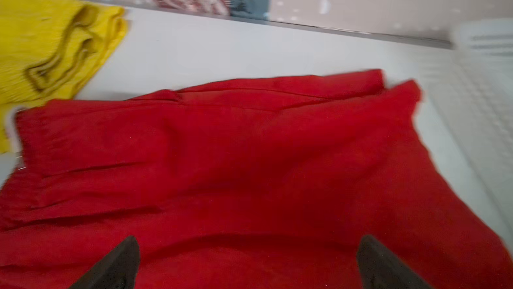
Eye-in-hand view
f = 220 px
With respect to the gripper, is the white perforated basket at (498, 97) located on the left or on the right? Right for the white perforated basket at (498, 97).
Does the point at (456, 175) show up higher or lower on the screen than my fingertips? In the photo, the point at (456, 175) appears higher than the fingertips.
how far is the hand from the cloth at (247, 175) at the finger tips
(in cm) Around 17.6 centimeters to the cloth at (247, 175).
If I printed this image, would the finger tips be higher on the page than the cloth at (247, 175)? No.
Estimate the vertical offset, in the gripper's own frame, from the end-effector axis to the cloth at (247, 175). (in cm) You'd move 9.1 centimeters down.
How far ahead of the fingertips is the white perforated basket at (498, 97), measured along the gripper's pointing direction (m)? The white perforated basket at (498, 97): 0.174 meters.
